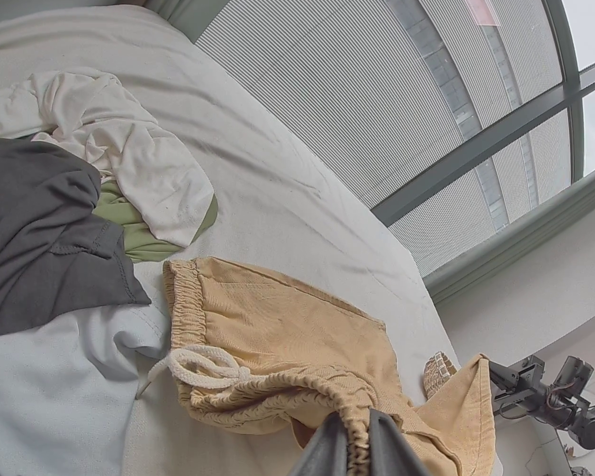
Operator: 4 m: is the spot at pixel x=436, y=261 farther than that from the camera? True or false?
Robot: False
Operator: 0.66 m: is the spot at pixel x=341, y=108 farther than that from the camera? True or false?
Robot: True
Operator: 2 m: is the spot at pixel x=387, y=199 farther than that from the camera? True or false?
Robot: False
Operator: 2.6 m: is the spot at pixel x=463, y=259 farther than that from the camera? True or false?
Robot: False
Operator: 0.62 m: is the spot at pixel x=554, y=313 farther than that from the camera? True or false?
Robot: True
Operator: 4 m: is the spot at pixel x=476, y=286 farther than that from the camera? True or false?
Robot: False
